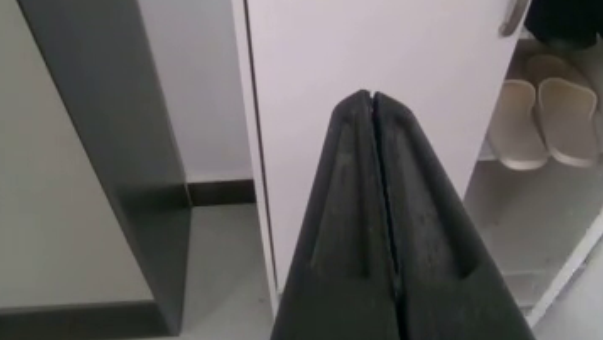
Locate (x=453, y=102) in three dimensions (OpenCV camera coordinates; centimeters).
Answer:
(17.4, -7.7, 63.4)

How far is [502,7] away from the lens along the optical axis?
0.532 m

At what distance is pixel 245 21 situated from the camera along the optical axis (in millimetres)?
510

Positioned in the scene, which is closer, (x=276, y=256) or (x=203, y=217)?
(x=276, y=256)

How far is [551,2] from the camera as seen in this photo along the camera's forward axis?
670 mm

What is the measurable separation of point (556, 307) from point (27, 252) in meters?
0.958

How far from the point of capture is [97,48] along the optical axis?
0.678 m

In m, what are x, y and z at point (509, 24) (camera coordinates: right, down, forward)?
(0.205, -0.144, 0.540)

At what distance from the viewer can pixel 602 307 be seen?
43.87 inches

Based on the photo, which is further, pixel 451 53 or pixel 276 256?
pixel 276 256

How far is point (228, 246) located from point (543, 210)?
64.2 cm

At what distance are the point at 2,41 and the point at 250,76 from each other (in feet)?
0.753

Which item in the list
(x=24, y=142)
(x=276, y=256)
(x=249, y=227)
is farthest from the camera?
(x=249, y=227)

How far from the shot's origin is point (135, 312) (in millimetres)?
1014

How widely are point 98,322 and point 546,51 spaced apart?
0.928 m

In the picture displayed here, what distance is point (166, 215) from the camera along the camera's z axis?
101.0 centimetres

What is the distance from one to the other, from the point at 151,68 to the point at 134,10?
12.0 centimetres

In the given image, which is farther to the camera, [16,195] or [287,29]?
[16,195]

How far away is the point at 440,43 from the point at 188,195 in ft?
2.556

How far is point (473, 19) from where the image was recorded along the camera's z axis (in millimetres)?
541

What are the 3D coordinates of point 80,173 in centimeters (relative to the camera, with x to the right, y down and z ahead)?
(-26.3, 0.4, 67.7)

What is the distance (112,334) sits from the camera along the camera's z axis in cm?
107.4

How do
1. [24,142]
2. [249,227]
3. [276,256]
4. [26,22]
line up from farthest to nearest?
[249,227] → [276,256] → [24,142] → [26,22]
